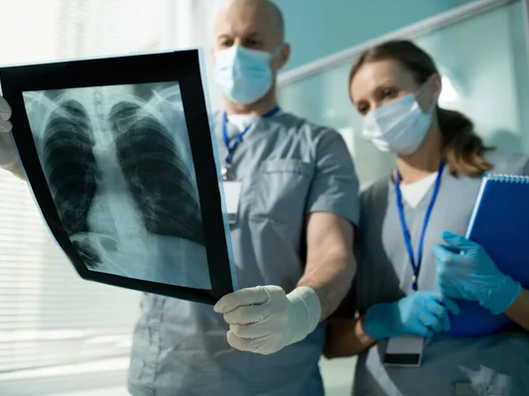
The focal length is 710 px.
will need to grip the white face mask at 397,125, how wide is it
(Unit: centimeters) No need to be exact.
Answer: 15 centimeters
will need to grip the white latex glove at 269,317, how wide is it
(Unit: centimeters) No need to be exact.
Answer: 10 centimeters
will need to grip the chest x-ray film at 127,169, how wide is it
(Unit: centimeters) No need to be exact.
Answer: 29 centimeters
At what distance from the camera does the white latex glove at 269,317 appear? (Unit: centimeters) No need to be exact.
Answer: 103 centimeters
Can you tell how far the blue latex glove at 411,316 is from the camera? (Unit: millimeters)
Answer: 1297 millimeters
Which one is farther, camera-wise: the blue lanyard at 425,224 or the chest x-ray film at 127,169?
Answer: the blue lanyard
